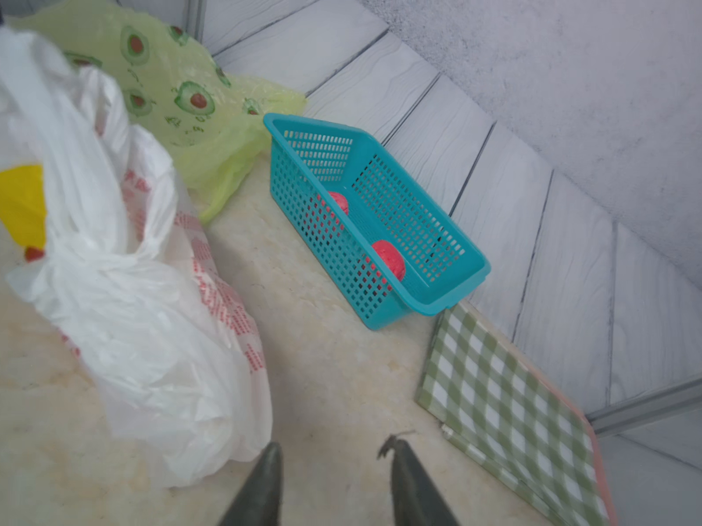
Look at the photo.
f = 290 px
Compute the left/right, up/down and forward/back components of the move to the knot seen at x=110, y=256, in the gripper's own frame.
10.1 centimetres to the left, 3.8 centimetres up, 5.6 centimetres forward
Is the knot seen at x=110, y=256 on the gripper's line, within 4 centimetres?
no
